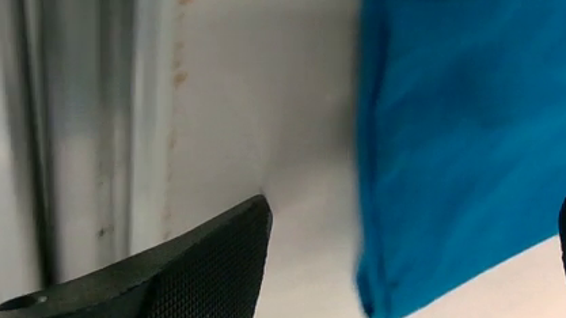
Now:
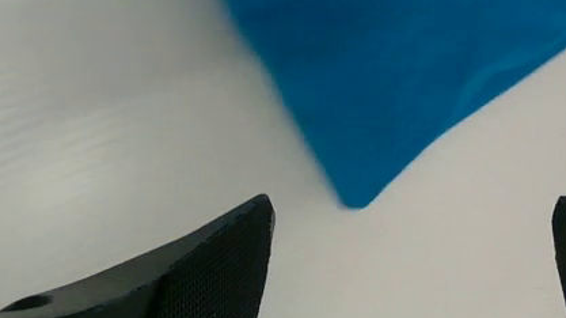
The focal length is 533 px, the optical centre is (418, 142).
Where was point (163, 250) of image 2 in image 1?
on the gripper
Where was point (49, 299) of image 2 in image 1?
on the gripper
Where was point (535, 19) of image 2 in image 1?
out of view
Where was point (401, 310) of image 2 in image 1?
out of view
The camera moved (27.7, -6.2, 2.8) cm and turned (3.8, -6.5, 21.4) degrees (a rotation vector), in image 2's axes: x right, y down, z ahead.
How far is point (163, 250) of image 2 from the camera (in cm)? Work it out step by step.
Same point in image 1: it moves with the camera, so can't triangulate
Depth ≈ 10.1 cm
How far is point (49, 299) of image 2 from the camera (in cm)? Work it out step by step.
Same point in image 1: it moves with the camera, so can't triangulate
Depth ≈ 7.7 cm
